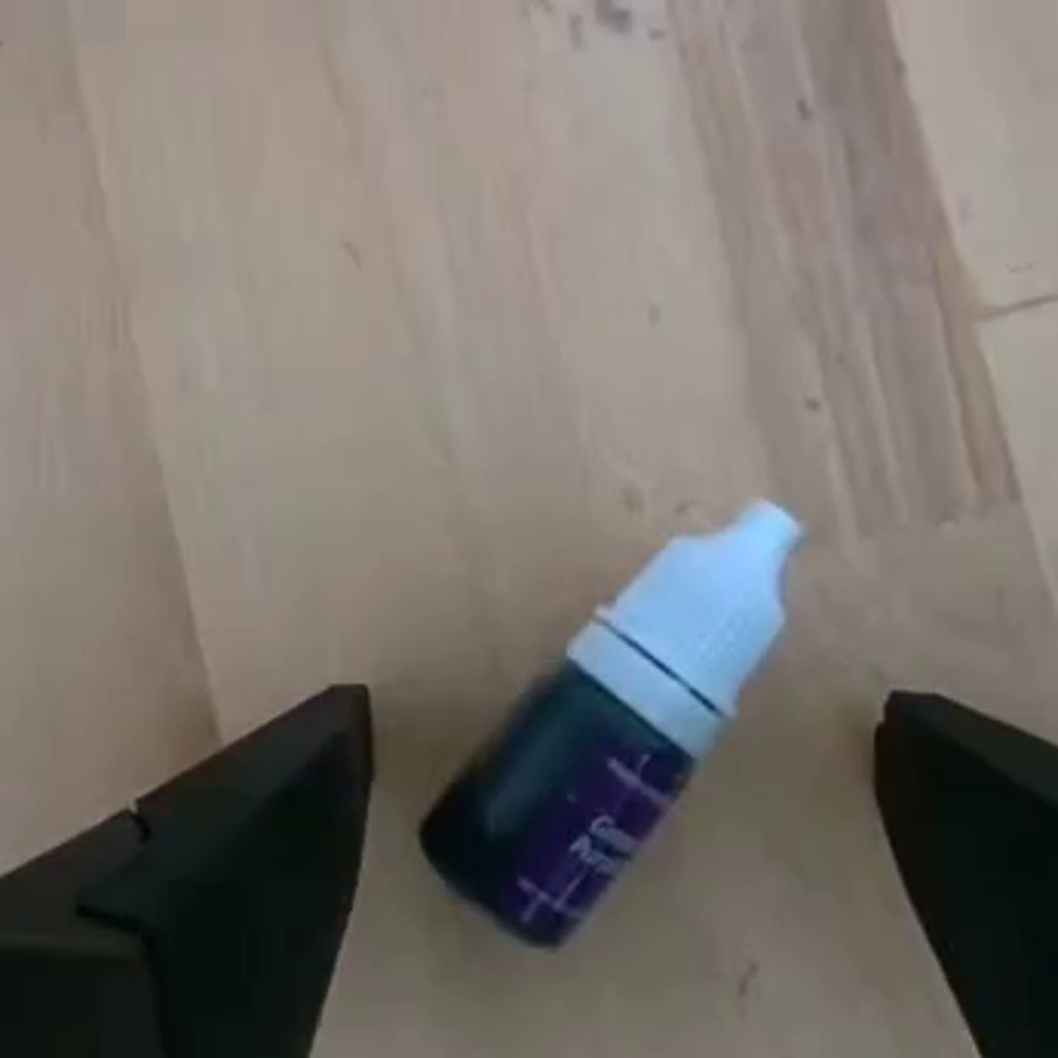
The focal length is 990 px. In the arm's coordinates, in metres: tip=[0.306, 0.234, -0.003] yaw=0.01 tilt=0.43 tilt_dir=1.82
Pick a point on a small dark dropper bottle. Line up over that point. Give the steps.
Small dark dropper bottle: pixel (611, 768)
Spot straight below the gripper: (616, 723)
Offset right in the picture ≈ 0.000 m
Offset up in the picture ≈ -0.003 m
Picture right, in the arm's axes = (cos(yaw), sin(yaw)) = (cos(0.01), sin(0.01)) = (1.000, 0.010)
Picture up, in the arm's axes = (-sin(yaw), cos(yaw)) = (-0.010, 1.000)
Move = offset right × picture right + offset up × picture up = 0.000 × (1.000, 0.010) + (-0.003) × (-0.010, 1.000) = (0.000, -0.003) m
Goal = tip + move = (0.306, 0.234) + (0.000, -0.003) = (0.306, 0.231) m
Length of the move = √(0.000² + (-0.003)²) = 0.003 m
Lined up already (within 0.02 m)? 0.003 < 0.02, so yes
